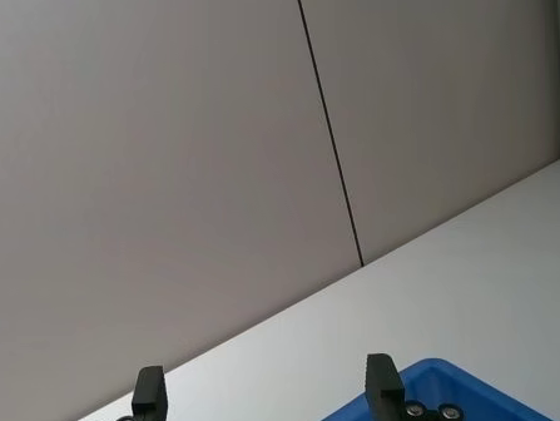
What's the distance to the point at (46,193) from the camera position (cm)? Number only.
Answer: 46.1
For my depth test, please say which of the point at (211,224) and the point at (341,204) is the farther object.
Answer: point at (341,204)
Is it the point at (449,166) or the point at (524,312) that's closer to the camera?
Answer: point at (524,312)
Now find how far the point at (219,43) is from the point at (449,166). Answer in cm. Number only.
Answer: 37.9
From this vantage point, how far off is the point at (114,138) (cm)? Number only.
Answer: 48.6
